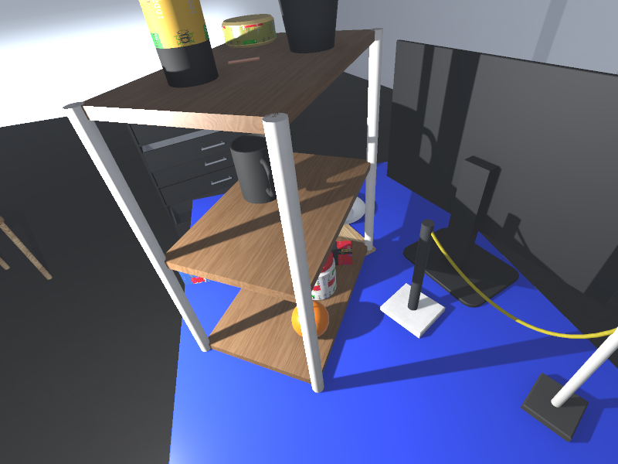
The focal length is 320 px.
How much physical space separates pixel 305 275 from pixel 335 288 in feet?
1.179

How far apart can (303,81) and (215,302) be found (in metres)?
0.572

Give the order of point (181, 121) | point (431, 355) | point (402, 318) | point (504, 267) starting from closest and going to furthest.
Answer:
point (181, 121) → point (431, 355) → point (402, 318) → point (504, 267)

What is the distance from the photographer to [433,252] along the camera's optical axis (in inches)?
31.90

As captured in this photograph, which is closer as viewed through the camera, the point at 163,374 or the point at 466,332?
the point at 466,332

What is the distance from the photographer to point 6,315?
1.795m

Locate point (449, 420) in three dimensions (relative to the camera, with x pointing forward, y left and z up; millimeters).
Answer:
(532, -230, -309)

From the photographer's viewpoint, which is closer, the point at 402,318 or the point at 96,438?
the point at 402,318

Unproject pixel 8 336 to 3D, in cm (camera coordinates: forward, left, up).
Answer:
(168.0, 155.5, -54.2)

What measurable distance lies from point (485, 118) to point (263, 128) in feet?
1.544

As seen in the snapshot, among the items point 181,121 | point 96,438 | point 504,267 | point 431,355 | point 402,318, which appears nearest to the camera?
point 181,121

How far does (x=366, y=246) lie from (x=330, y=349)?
0.987 ft

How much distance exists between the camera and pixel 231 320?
0.700 meters

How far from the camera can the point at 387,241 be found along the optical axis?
2.855 ft

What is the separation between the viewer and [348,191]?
609 millimetres

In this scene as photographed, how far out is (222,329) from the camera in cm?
68.6

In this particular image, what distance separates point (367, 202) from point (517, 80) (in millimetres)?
353

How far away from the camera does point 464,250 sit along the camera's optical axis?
707mm

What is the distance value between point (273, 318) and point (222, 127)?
48.5 centimetres

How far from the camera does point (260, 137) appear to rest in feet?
1.972

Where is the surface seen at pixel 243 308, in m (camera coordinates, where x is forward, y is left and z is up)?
(0.723, 0.146, -0.170)

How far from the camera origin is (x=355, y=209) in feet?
3.199
